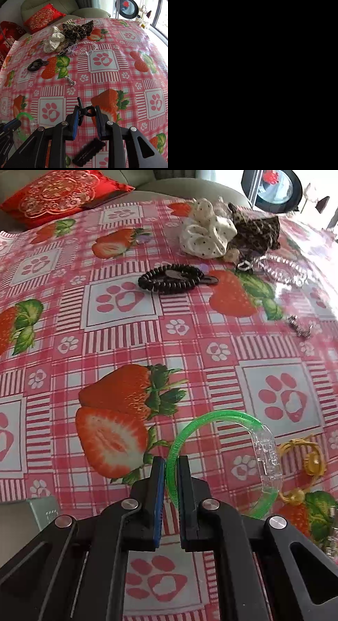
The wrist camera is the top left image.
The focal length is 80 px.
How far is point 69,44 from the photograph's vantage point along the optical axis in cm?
22.3

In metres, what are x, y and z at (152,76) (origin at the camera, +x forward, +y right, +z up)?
(0.156, 0.185, 0.023)

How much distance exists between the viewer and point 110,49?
0.668 feet

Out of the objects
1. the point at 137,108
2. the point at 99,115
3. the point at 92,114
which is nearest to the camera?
the point at 99,115

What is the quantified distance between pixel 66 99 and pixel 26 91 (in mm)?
135

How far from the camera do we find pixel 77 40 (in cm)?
21.5

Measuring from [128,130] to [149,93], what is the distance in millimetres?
142

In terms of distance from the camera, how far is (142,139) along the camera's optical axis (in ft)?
0.131

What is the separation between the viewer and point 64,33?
216 millimetres

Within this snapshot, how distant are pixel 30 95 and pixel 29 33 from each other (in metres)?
0.840

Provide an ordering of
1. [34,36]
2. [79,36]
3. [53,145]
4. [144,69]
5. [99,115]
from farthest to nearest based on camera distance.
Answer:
[34,36] → [79,36] → [144,69] → [99,115] → [53,145]

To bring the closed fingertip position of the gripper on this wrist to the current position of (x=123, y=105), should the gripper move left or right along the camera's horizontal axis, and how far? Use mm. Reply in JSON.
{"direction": "right", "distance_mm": 76}

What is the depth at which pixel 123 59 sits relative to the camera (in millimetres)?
186

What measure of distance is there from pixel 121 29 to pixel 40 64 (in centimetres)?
33.1

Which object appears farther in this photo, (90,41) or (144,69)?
(90,41)

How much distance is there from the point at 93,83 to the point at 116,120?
91 mm

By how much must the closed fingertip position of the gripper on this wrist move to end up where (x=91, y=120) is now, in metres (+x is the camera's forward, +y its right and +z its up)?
(0.016, 0.010, -0.028)

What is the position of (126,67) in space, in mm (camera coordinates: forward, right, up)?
(176, 106, 44)

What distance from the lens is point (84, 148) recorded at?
0.396ft

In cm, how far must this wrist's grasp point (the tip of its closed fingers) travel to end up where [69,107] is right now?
4.7

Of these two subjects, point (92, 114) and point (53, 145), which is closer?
point (53, 145)

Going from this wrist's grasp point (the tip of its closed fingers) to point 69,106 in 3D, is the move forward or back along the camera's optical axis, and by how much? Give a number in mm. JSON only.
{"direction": "forward", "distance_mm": 33}

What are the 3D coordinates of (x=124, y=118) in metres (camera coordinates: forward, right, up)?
(0.133, 0.081, -0.069)

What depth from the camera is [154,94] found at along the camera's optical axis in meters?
0.138

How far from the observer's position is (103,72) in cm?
17.7

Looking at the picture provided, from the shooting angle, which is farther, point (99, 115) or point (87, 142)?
point (87, 142)

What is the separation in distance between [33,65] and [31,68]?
1.2 cm
